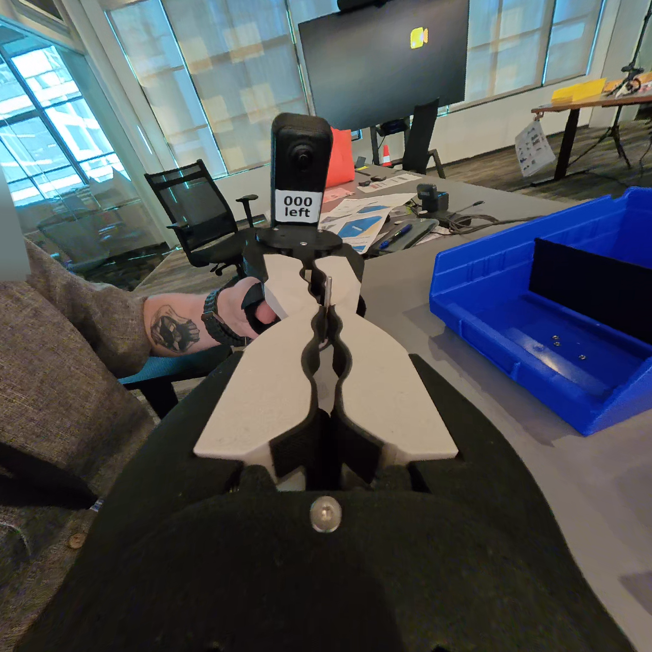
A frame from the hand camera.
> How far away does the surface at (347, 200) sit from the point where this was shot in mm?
1029
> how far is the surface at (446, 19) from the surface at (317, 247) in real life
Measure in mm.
4039
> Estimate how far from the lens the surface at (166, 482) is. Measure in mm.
58
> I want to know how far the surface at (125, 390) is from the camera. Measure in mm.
292
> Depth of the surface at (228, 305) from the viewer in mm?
278
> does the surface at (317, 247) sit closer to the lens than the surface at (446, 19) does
yep
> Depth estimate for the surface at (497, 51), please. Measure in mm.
4018
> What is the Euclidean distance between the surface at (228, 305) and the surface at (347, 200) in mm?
893
